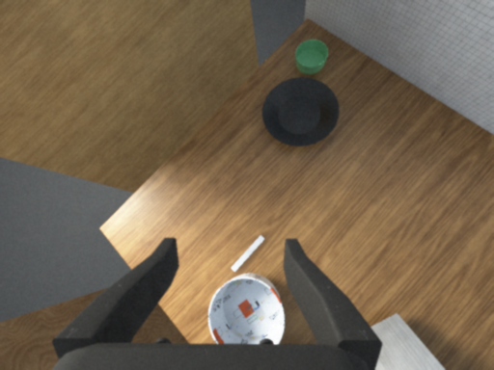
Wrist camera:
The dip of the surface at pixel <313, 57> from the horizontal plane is 0 deg.
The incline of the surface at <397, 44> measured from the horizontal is 90 deg.
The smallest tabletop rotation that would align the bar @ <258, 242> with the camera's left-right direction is 47 deg.
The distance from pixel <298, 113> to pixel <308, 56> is 0.146 meters.
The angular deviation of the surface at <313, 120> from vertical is 89 deg.
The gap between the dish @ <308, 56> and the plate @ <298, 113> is 0.020 meters.
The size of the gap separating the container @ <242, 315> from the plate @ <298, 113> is 0.270 meters.
